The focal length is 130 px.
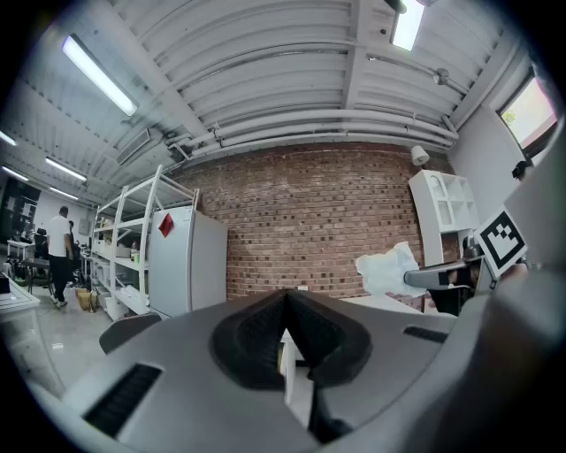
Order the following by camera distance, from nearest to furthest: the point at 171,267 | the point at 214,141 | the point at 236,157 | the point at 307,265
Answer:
1. the point at 171,267
2. the point at 307,265
3. the point at 214,141
4. the point at 236,157

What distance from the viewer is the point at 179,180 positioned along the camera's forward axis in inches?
67.97

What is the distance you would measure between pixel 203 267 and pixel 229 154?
5.032ft

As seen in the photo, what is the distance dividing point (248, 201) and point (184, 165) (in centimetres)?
145.0

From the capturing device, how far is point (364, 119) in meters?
1.21

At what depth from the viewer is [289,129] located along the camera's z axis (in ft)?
4.23

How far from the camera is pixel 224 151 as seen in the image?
164.0cm

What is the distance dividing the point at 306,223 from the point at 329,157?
0.86 meters

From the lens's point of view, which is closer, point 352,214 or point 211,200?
point 352,214

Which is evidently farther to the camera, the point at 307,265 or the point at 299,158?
the point at 299,158

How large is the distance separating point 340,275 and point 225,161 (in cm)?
198.7

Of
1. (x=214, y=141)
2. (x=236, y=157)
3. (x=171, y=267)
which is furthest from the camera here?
(x=236, y=157)

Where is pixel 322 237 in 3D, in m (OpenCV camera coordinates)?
(0.367, 0.109, 1.276)

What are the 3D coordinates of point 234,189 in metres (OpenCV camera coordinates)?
(-0.604, -0.444, 1.527)

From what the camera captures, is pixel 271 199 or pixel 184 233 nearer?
pixel 184 233

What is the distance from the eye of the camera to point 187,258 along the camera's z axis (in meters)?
0.79

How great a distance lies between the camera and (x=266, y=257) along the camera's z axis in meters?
1.31

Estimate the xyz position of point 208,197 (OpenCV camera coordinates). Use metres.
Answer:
(-0.985, -0.370, 1.562)

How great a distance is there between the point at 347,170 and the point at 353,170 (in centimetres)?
7.6

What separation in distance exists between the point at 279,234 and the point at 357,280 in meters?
0.89

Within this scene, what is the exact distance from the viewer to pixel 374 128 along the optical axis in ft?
3.83

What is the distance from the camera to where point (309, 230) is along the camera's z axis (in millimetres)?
1307

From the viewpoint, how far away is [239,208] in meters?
1.47
